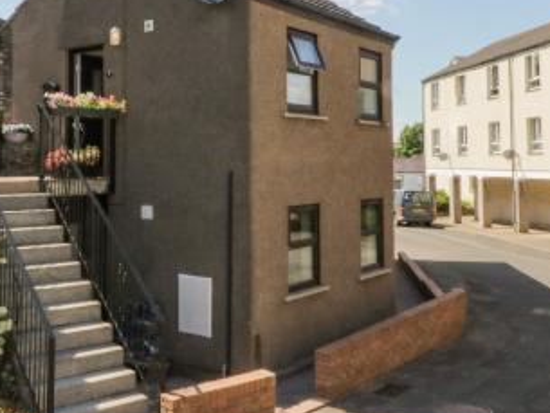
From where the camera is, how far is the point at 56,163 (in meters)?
10.2

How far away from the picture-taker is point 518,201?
33.2 m

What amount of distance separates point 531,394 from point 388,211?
15.5ft

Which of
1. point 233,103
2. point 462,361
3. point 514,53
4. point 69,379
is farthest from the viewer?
point 514,53

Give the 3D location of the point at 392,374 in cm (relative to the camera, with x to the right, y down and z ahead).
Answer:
(188, 273, 1175)

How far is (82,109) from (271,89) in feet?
10.0

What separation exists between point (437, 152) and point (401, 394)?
31.9m

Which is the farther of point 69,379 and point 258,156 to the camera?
point 258,156

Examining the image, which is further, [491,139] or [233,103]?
[491,139]

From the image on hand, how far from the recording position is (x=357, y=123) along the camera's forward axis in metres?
13.3

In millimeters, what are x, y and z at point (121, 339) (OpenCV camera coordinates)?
(-2049, 1744, 8870)

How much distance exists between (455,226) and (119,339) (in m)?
29.8

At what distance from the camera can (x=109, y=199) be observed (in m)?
11.3

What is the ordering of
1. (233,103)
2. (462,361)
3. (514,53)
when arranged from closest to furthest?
1. (233,103)
2. (462,361)
3. (514,53)

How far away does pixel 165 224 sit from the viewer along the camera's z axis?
10.7 meters

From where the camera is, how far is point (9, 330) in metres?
8.00

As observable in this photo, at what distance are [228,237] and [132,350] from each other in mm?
2129

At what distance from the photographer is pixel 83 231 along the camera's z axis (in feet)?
36.7

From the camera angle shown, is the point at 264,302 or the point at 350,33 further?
the point at 350,33

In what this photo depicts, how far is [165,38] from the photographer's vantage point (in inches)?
420

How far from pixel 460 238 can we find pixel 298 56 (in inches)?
842

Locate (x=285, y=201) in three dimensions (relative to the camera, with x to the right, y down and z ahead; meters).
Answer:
(0.14, -0.11, 10.84)

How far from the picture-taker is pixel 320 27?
12.0 meters
